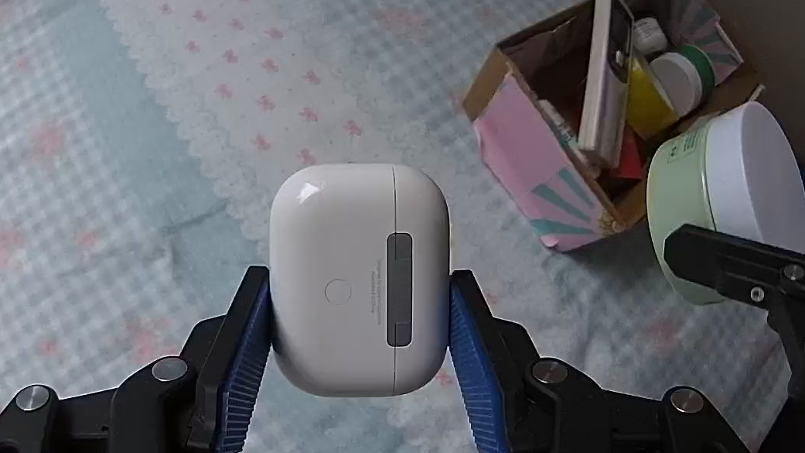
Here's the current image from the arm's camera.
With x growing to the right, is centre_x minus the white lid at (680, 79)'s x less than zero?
Yes
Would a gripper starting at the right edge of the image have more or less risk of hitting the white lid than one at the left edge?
More
